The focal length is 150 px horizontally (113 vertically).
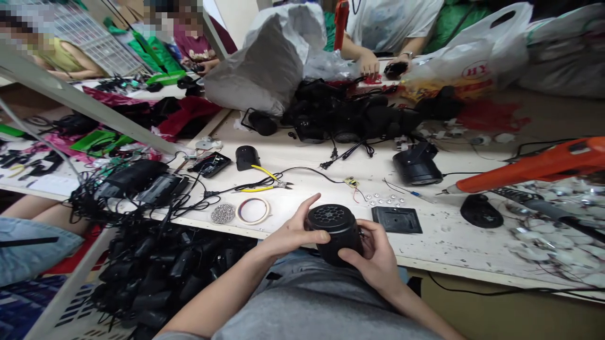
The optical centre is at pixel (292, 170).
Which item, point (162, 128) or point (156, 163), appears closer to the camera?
point (156, 163)

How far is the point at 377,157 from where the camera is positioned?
0.449 meters

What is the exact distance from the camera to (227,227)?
0.382 metres

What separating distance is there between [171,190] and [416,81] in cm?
101.7

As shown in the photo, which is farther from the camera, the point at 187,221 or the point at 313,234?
the point at 187,221

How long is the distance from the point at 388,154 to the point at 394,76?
62.7 cm

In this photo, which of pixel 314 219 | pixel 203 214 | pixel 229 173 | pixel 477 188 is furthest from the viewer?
pixel 229 173

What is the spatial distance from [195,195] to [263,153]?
0.273m

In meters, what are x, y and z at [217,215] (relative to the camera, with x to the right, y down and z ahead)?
(-0.202, 0.160, 0.398)

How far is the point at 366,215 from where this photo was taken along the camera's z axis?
35.9 cm

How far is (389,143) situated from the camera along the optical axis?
462 mm

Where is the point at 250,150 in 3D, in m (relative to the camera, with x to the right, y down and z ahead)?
(-0.142, -0.095, 0.497)

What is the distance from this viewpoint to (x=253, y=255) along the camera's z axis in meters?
0.233

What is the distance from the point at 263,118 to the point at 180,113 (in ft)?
1.039

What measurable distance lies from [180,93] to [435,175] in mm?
1307

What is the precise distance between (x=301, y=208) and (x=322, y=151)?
28.2 cm

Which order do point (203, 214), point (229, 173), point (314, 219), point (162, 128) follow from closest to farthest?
point (314, 219)
point (203, 214)
point (229, 173)
point (162, 128)

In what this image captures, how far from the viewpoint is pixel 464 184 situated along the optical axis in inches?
10.52

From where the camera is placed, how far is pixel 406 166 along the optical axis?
0.370m

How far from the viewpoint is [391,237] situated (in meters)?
0.327

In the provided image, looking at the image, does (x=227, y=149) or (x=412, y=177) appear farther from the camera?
(x=227, y=149)

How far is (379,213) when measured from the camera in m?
0.326

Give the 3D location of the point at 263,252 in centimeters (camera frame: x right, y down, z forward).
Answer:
(-4.4, 16.7, 22.8)
